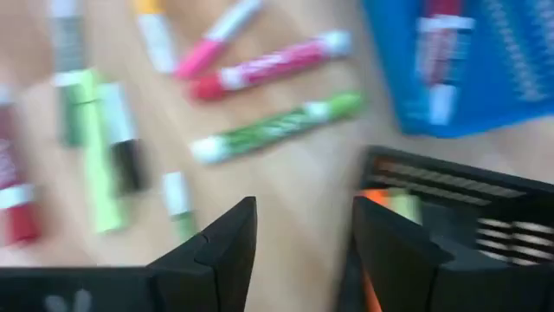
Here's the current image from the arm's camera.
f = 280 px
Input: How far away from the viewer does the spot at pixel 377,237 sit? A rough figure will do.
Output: It's roughly 83 mm from the lens.
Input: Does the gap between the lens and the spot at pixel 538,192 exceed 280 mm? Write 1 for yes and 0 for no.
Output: 0
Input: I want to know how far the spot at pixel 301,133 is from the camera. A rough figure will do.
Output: Its depth is about 210 mm.
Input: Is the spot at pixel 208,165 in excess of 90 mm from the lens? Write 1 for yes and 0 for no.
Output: 1
